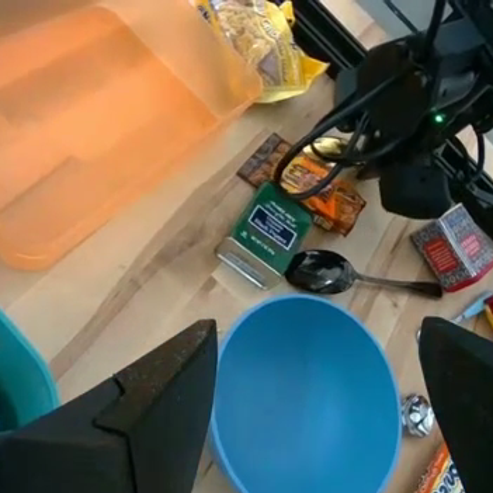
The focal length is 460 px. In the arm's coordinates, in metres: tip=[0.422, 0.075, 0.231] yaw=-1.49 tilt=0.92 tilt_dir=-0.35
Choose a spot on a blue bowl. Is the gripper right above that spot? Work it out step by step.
Blue bowl: at (305, 426)
Where the gripper would land: (117, 429)
Offset right in the image ≈ 0.141 m
Offset up in the image ≈ 0.008 m
Image right, in the arm's axes = (cos(yaw), sin(yaw)) = (cos(-1.49), sin(-1.49)) = (0.081, -0.997)
Image up, in the arm's axes = (-sin(yaw), cos(yaw)) = (0.997, 0.081)
Move = offset right × image right + offset up × image up = 0.141 × (0.081, -0.997) + 0.008 × (0.997, 0.081) = (0.019, -0.140) m
New position = tip + move = (0.422, 0.075) + (0.019, -0.140) = (0.441, -0.065) m
Distance to move = √(0.019² + (-0.140)²) = 0.141 m
Lined up (within 0.02 m)? 0.141 ≥ 0.02, so no
